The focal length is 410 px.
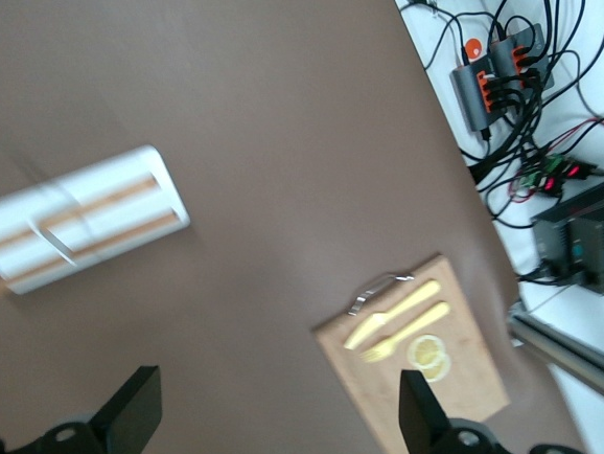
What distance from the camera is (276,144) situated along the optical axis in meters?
0.55

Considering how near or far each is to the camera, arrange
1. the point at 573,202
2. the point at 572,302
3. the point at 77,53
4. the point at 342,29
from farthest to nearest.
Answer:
the point at 572,302
the point at 573,202
the point at 342,29
the point at 77,53

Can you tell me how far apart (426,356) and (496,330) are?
0.14 m

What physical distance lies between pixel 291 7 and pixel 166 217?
1.013ft

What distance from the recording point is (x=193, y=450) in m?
0.62

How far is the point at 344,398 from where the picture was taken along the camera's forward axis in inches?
25.90

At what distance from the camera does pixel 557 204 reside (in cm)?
67.2

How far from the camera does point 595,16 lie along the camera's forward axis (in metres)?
0.62

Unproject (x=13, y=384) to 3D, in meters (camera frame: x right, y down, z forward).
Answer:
(-0.388, 0.211, 0.538)

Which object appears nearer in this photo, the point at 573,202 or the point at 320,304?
the point at 320,304

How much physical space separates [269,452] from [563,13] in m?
0.82

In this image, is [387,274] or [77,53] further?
[387,274]

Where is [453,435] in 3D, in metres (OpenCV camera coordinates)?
(0.040, 0.056, 0.106)

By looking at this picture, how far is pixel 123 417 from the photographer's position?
12.1cm

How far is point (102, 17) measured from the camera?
47.7 cm

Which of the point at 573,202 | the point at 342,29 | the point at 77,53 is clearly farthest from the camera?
the point at 573,202

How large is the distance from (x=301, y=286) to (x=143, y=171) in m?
0.27

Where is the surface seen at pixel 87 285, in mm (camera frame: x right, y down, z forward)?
(-284, 77, 533)

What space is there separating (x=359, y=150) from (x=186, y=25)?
0.27 metres

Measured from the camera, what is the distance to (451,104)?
596mm

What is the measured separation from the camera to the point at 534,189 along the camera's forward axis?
65.0cm

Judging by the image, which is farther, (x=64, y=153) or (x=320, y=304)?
(x=320, y=304)

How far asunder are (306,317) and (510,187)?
0.39 meters
